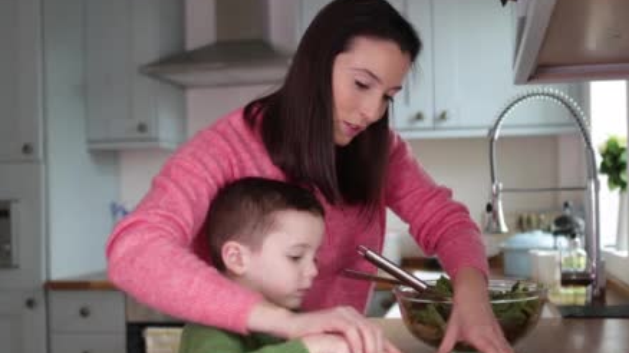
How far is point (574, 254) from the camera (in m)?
1.948
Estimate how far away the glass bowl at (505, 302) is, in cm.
110.4
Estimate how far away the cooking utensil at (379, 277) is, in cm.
115.9
